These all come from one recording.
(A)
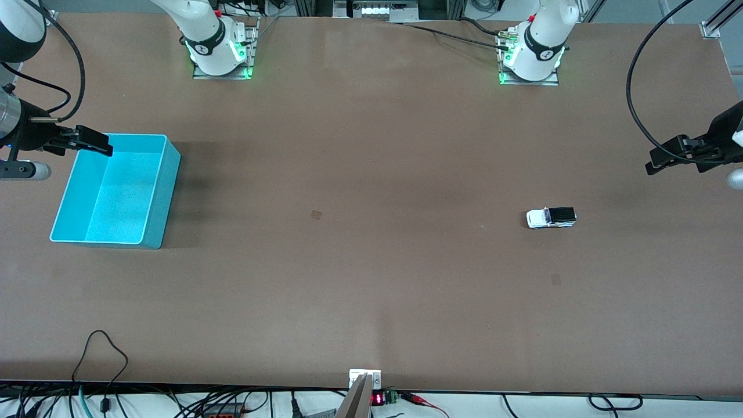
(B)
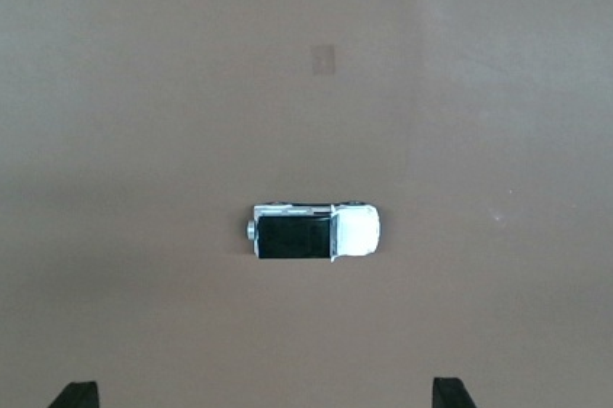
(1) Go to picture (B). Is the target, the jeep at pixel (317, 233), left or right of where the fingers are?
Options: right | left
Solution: right
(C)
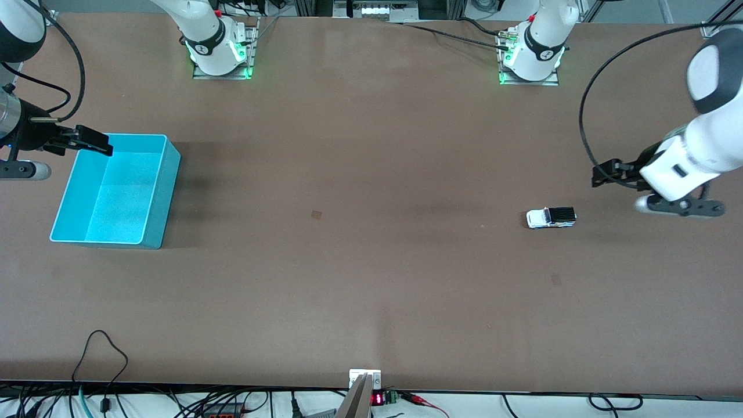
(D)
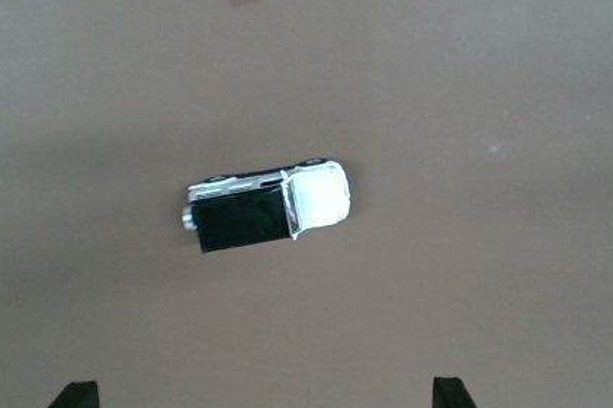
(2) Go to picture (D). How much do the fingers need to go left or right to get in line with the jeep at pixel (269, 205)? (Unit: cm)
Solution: 1.7 cm to the left.
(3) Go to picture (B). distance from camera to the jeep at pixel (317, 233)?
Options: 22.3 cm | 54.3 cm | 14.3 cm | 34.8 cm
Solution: 54.3 cm
